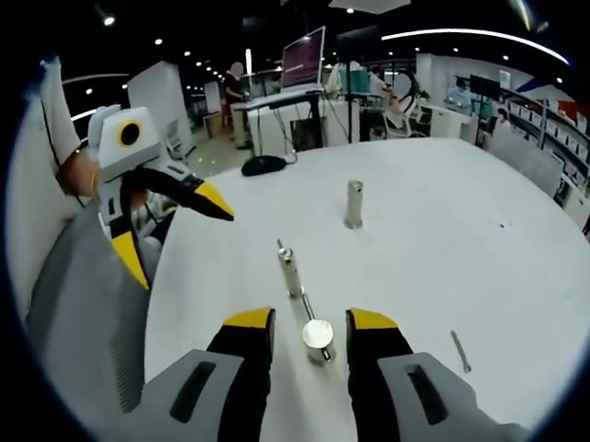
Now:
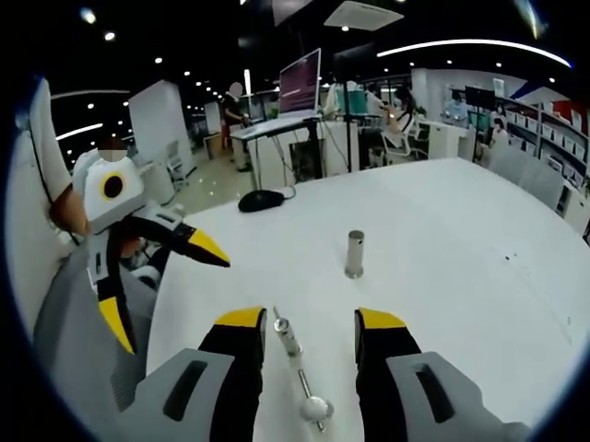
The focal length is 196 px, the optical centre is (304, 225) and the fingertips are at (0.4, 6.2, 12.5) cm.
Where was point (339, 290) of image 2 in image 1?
[339, 241]
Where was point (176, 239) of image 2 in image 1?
[183, 190]
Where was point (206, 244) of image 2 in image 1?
[211, 195]
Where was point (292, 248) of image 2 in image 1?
[294, 204]
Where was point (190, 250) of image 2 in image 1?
[196, 201]
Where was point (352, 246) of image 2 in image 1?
[351, 197]
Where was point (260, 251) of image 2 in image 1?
[262, 208]
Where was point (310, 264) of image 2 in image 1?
[311, 217]
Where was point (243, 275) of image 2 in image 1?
[246, 229]
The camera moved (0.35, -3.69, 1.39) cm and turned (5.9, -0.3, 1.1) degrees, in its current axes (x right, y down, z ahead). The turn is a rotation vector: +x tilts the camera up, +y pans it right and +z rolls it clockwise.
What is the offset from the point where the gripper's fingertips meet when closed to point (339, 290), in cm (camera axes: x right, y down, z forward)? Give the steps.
In image 1: (339, 241)
Lens distortion: too large to triangulate
Estimated depth ≈ 23.6 cm
Right of the camera ≈ 4.4 cm
Down from the camera ≈ 8.3 cm
Offset = (right, down, depth) - fingertips = (4.4, 8.3, 23.6) - (0.4, 6.2, 12.5) = (4.0, 2.1, 11.1) cm
Between the fingers? no
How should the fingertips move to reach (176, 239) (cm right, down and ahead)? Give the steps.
In image 1: (183, 190)
Lens distortion: too large to triangulate
Estimated depth ≈ 16.2 cm
Right of the camera ≈ -12.5 cm
Down from the camera ≈ 1.4 cm
Offset = (right, down, depth) - fingertips = (-12.5, 1.4, 16.2) - (0.4, 6.2, 12.5) = (-12.9, -4.8, 3.7) cm
Between the fingers? no
